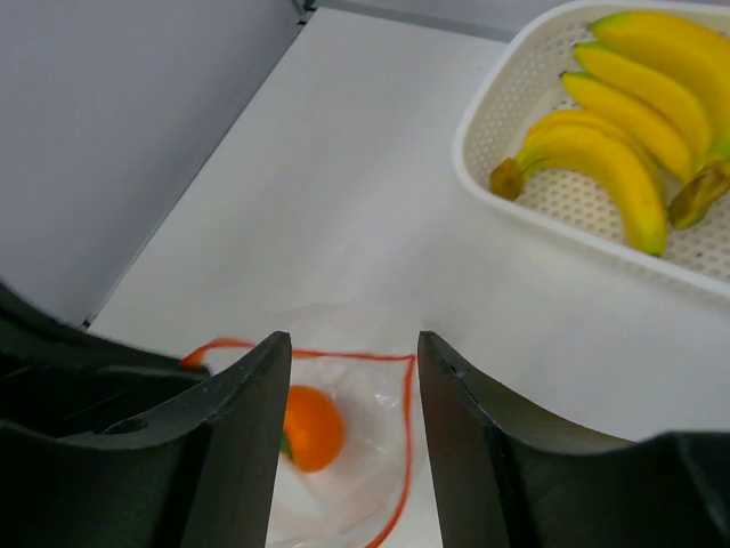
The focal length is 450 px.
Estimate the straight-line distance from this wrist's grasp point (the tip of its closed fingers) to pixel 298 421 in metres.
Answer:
0.277

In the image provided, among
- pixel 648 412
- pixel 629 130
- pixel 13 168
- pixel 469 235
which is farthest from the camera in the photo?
pixel 13 168

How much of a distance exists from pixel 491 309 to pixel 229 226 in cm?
37.6

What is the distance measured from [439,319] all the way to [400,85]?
33.2 centimetres

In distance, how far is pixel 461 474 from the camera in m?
0.089

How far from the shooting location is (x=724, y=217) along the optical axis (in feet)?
1.295

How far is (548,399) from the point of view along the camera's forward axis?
401mm

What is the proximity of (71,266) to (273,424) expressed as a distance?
0.709 metres

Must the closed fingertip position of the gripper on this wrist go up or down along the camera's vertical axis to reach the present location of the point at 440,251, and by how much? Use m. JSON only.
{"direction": "up", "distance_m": 0.049}

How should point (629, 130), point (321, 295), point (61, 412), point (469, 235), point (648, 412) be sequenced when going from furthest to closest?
point (321, 295) > point (469, 235) > point (629, 130) > point (648, 412) > point (61, 412)

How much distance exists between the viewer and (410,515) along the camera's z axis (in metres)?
0.410

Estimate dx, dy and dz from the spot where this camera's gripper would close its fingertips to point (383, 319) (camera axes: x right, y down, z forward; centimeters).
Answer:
(2.4, 2.5, 33.9)

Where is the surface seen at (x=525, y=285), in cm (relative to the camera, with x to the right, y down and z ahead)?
(16.0, 0.8, 44.4)

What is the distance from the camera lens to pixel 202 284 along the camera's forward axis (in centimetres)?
60.6

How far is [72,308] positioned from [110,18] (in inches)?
16.96

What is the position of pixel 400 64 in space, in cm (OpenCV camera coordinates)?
(5.0, -29.4, 61.4)

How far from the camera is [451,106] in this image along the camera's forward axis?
556 millimetres

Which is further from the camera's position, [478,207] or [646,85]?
[478,207]

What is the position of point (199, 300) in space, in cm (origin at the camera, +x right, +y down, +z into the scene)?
(-22.3, 3.1, 59.9)

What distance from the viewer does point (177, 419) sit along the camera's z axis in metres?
0.076

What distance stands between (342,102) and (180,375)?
1.648 ft

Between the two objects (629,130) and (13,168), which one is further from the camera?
(13,168)

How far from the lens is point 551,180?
0.469 metres

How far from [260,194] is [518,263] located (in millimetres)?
362

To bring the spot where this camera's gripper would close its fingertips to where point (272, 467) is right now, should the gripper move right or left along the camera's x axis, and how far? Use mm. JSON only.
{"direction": "left", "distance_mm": 21}

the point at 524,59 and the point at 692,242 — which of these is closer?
the point at 692,242

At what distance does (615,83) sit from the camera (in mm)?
406
